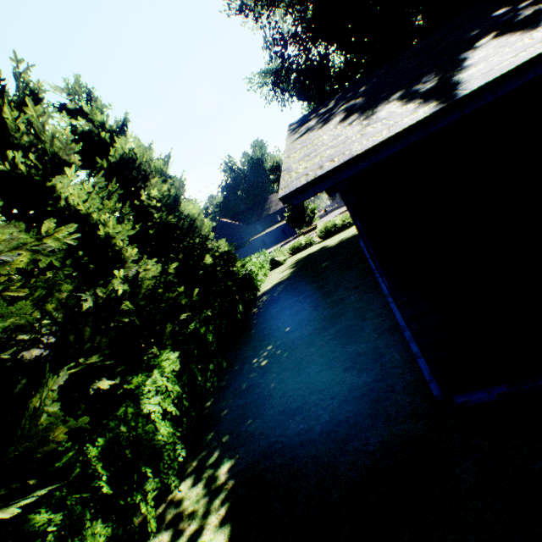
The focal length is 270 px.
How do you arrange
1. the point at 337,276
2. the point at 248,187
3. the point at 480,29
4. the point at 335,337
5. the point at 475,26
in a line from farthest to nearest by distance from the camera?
the point at 248,187 > the point at 337,276 > the point at 335,337 > the point at 475,26 > the point at 480,29

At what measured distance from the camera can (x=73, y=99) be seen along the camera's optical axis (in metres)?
12.9

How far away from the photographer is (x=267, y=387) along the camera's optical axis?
6.71m

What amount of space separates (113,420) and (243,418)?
257 centimetres

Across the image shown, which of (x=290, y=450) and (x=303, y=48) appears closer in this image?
(x=290, y=450)

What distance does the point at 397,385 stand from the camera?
471cm

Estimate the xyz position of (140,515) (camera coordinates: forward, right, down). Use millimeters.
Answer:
(4793, -2314, 4321)

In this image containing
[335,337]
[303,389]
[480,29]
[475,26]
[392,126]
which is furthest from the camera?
[335,337]

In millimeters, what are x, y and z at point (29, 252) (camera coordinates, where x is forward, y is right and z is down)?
(4715, -4207, -317)

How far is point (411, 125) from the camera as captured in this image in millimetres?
1959

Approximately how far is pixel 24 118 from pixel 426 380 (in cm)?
1164

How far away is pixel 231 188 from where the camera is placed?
78.6m

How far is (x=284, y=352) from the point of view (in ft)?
26.5

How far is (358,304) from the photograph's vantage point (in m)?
8.73

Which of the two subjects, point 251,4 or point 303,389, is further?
point 251,4

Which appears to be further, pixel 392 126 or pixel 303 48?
pixel 303 48

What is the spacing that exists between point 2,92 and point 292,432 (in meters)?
11.5

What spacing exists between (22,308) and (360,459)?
15.7ft

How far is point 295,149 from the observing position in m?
3.89

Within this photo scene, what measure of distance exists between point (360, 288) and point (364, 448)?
21.9ft

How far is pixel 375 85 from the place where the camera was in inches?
183

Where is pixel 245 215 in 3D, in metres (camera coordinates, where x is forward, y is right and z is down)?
(67.94, -6.48, -13.91)

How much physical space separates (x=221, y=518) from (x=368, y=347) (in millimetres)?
4158
